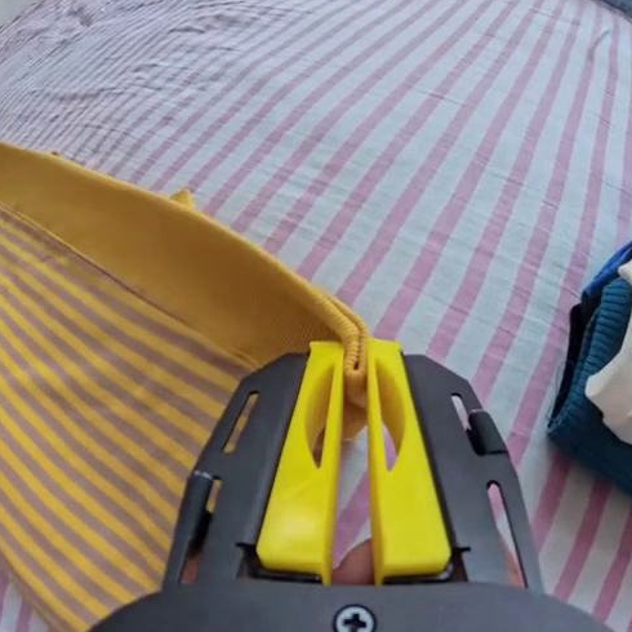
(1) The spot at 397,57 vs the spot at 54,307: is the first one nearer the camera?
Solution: no
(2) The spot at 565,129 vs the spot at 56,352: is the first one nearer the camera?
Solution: no
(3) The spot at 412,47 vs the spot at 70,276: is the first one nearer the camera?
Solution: no
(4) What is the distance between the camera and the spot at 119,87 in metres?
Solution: About 0.612 meters from the camera.
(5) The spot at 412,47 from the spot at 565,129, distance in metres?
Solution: Roughly 0.306 meters in a straight line.
